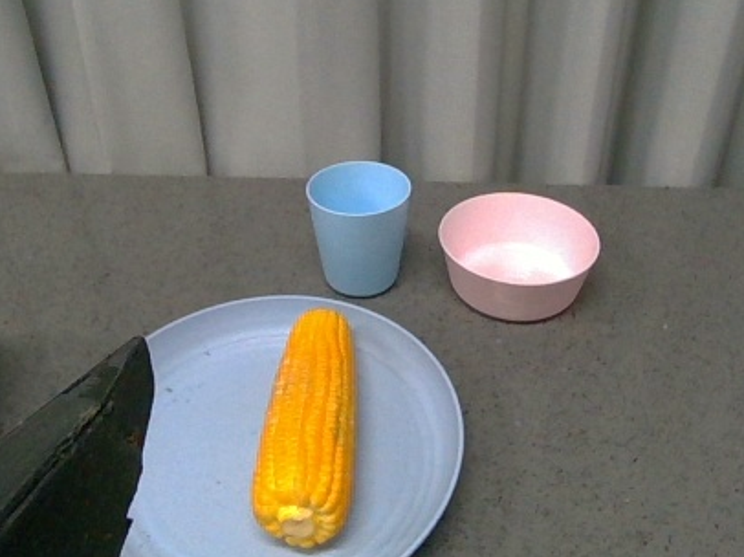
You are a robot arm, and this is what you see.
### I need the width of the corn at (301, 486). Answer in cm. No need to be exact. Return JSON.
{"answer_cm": 5}

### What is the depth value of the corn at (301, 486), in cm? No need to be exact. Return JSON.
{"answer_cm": 36}

